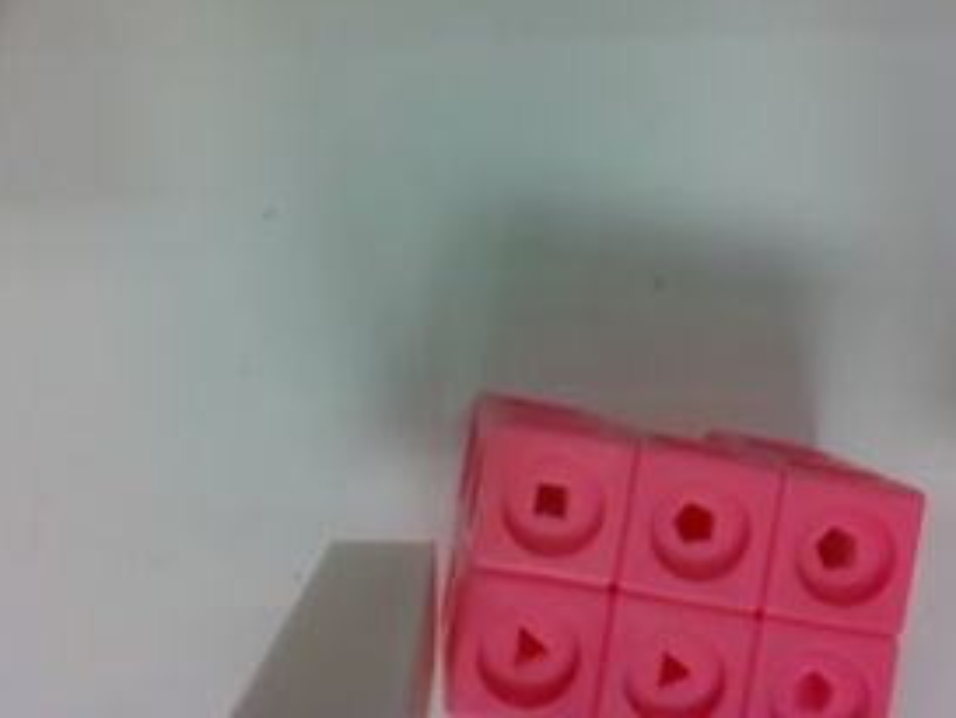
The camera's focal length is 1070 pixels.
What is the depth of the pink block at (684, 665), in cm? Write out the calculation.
True size: about 1.9 cm
Opposite edges: (606, 654), (748, 675)
Apparent size = sqrt((748 - 606)^2 + (675 - 654)^2) = 144 px
Distance from the camera = focal length * true size / apparent size = 1070 * 1.9 / 144 = 14.1 cm
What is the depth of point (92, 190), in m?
0.176
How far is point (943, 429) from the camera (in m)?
0.186
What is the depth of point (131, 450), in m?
0.177
